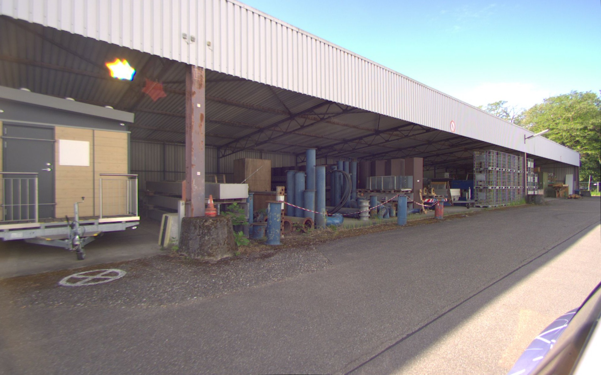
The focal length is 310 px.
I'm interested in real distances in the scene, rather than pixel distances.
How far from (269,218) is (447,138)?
22239 millimetres

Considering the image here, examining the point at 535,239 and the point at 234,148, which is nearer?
the point at 535,239

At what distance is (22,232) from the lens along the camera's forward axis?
5644mm

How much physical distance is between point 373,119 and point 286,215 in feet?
36.9

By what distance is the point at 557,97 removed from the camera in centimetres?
5182

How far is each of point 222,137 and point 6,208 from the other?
48.1ft

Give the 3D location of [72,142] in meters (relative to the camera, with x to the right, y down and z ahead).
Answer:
(-5.01, -0.90, 6.95)

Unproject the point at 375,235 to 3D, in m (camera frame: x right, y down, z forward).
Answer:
(2.17, 1.37, 8.53)

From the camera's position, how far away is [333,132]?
2094 cm

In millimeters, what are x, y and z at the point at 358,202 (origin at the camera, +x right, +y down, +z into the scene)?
(2678, 792, 13496)

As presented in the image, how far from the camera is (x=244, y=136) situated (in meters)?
19.7

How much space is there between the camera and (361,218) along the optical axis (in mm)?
12244

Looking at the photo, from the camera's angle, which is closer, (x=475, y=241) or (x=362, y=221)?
(x=475, y=241)

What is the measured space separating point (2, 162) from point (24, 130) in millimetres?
753

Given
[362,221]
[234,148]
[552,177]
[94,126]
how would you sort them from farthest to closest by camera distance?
[552,177] → [234,148] → [362,221] → [94,126]

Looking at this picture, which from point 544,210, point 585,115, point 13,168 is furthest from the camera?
point 585,115

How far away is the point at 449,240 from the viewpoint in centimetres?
794

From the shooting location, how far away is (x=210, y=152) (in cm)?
2223

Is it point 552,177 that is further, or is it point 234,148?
point 552,177

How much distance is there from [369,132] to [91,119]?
18.0m

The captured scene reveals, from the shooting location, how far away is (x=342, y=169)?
46.9ft

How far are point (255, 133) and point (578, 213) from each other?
17.9m

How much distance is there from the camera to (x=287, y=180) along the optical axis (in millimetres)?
10188
